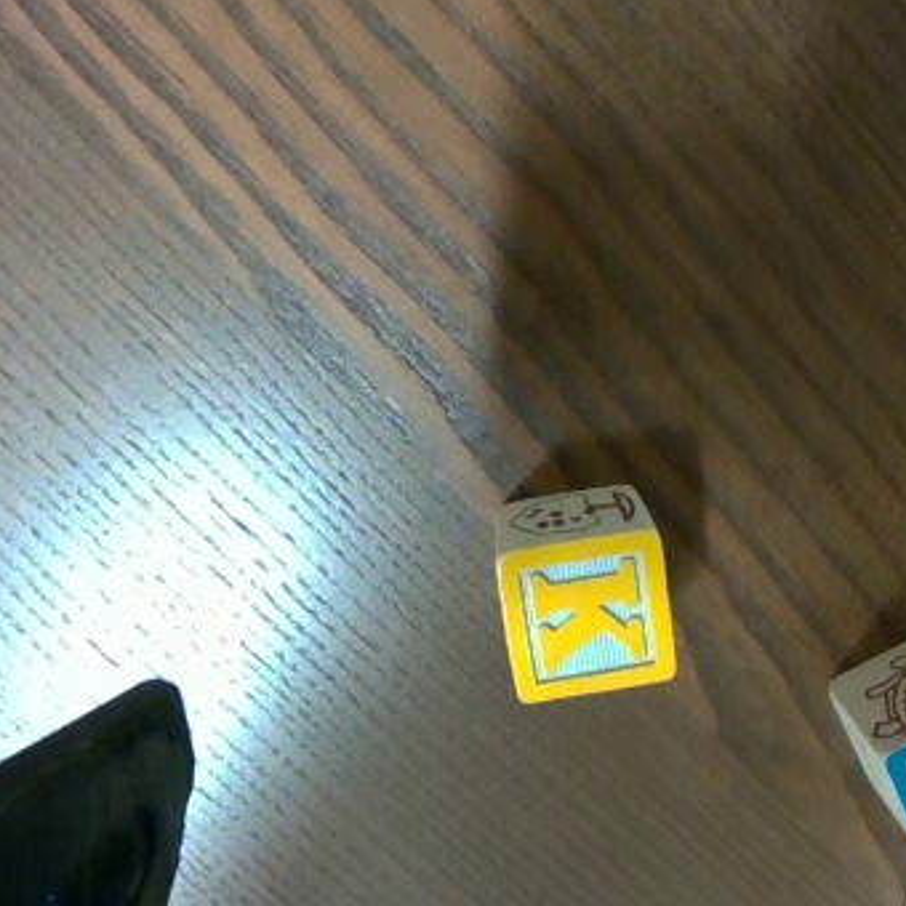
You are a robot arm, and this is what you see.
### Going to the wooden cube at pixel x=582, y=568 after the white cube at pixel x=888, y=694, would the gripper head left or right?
left

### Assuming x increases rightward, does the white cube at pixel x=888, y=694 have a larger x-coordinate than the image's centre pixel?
yes

